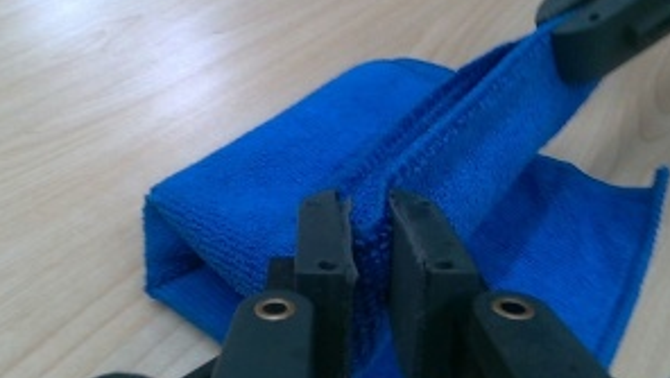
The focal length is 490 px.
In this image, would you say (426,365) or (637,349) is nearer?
(426,365)

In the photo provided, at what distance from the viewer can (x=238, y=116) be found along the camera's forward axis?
0.794 feet

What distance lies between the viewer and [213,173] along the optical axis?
0.573 ft

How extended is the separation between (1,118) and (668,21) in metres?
0.276

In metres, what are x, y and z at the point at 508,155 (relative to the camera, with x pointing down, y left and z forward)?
(-0.010, -0.052, 0.150)

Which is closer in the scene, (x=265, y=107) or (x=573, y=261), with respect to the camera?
(x=573, y=261)

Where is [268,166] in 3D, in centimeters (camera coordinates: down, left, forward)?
(-0.8, 2.5, 18.0)

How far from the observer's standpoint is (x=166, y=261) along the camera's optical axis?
16.7 centimetres

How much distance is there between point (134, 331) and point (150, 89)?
137 mm

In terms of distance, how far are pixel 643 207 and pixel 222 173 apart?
0.549ft

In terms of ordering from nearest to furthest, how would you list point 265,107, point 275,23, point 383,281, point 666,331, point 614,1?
point 383,281, point 614,1, point 666,331, point 265,107, point 275,23

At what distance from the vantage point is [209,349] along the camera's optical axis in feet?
0.532

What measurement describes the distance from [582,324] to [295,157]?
0.381ft

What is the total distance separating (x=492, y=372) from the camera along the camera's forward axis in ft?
0.199

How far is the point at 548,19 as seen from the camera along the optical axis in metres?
0.166

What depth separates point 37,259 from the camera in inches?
7.15

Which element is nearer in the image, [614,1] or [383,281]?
[383,281]

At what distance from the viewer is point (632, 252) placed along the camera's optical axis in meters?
0.190

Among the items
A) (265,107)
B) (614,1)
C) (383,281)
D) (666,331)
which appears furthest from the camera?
(265,107)

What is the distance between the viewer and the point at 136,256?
7.28 inches

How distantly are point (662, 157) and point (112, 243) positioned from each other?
0.817 feet

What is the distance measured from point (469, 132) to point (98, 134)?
0.178m

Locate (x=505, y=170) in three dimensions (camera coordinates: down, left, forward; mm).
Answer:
(-5, -51, 149)
